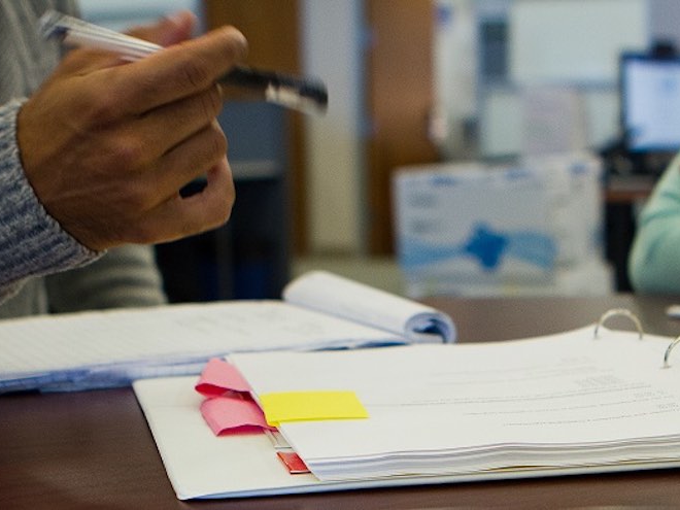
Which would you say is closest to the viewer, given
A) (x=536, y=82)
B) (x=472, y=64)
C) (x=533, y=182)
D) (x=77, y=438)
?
(x=77, y=438)

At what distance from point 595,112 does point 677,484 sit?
6210 millimetres

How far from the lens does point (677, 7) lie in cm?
446

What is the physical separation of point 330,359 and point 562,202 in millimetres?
2237

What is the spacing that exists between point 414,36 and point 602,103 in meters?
1.35

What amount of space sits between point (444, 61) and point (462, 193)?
5.54 meters

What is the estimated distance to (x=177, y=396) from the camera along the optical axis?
65 centimetres

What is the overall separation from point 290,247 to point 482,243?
33.0 inches

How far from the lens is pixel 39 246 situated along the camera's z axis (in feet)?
1.93

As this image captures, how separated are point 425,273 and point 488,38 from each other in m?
5.08

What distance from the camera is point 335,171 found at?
7277mm

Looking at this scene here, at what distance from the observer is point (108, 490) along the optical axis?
482 millimetres

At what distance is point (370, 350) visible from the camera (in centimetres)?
73

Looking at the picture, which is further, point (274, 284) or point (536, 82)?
point (536, 82)

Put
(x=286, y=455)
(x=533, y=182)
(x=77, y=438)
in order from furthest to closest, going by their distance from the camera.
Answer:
(x=533, y=182), (x=77, y=438), (x=286, y=455)

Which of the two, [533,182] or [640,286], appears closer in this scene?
[640,286]

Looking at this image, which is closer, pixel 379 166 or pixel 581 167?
pixel 581 167

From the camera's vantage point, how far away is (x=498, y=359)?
2.23 ft

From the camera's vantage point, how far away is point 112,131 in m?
0.55

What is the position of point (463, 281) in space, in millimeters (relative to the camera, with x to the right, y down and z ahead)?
(322, 70, 2861)

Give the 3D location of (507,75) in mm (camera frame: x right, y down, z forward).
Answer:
(1150, -1236, 7480)

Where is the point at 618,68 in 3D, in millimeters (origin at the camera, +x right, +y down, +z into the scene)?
(1065, -716, 4116)

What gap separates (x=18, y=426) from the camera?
62 cm
